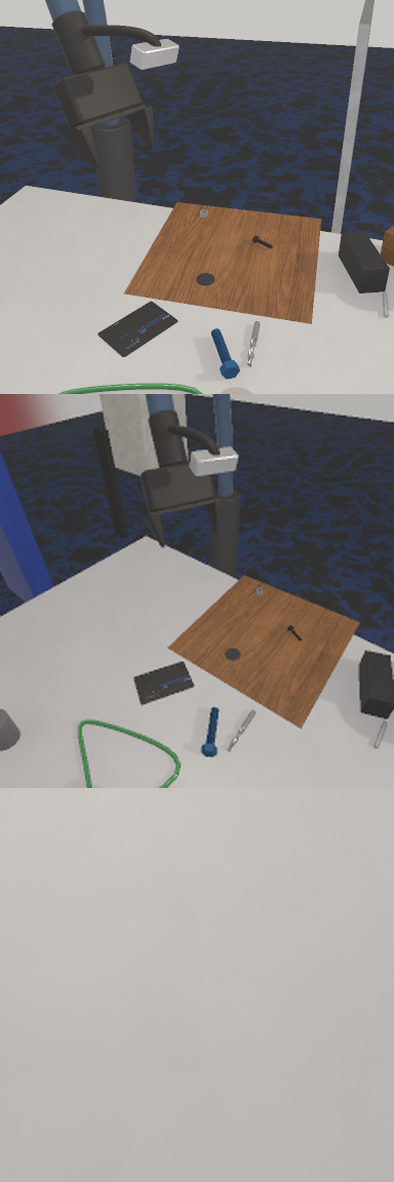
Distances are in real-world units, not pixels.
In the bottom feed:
Q: What's the straight distance from the point at column 79, row 1069 over to the point at column 281, row 984? Answer in a sentence.
A: The direct distance between the point at column 79, row 1069 and the point at column 281, row 984 works out to 0.067 m.
Q: Given 0.6 m, is the point at column 320, row 976 nearer the camera than that? (Y/N)
A: Y
Q: Need depth of the point at column 79, row 1069 from the camera. Answer in a sentence.
A: The camera sees the point at column 79, row 1069 at a depth of 0.308 m.
Q: From this vantage point, how far off is the point at column 155, row 1091? Answer in a sentence.
A: The camera sees the point at column 155, row 1091 at a depth of 0.313 m.
Q: Estimate the camera's range to the point at column 312, row 1149. Answer in a sentence.
A: The distance from the camera to the point at column 312, row 1149 is 0.326 m.
Q: how far away is the point at column 312, row 1149 from the point at column 316, row 931
Answer in a sentence.
A: The direct distance between the point at column 316, row 931 and the point at column 312, row 1149 works out to 0.073 m.
